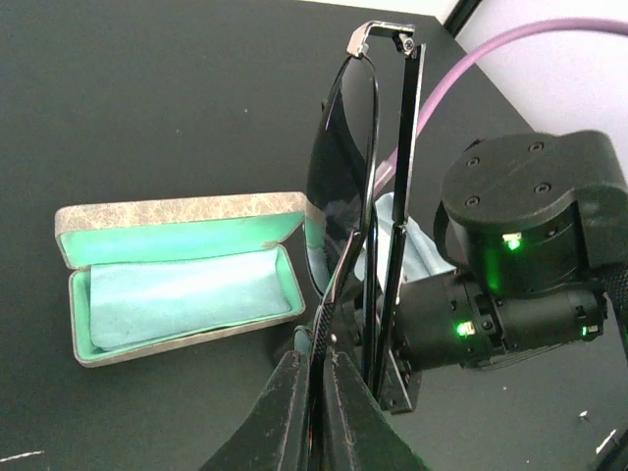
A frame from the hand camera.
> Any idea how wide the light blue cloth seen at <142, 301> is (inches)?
About 2.2 inches
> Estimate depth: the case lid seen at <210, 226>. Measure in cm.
About 25.8 centimetres
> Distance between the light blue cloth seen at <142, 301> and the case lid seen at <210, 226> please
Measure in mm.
About 82 millimetres
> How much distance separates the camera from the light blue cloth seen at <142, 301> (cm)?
About 28.1 centimetres
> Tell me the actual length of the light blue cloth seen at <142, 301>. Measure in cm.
About 14.4 centimetres
